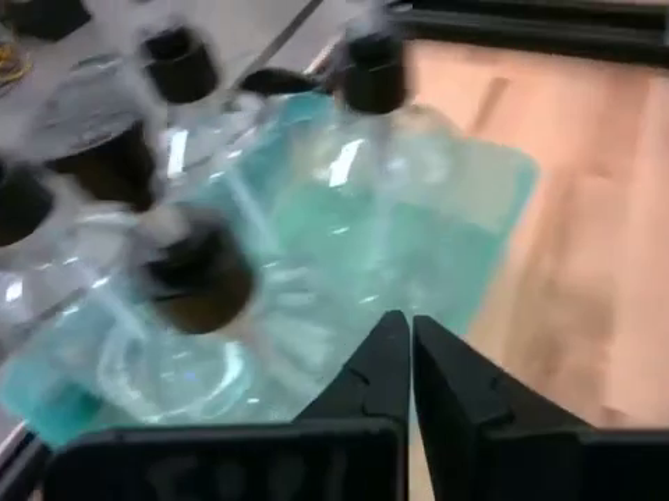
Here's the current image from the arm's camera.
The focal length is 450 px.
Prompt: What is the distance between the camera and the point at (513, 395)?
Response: 6.4 cm

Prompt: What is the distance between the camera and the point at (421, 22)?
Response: 49.9 cm

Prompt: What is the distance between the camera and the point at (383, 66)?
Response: 19.3 cm

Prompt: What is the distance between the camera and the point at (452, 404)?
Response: 6.8 cm

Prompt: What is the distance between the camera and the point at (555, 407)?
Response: 6.1 cm

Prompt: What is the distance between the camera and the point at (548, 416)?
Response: 5.8 cm

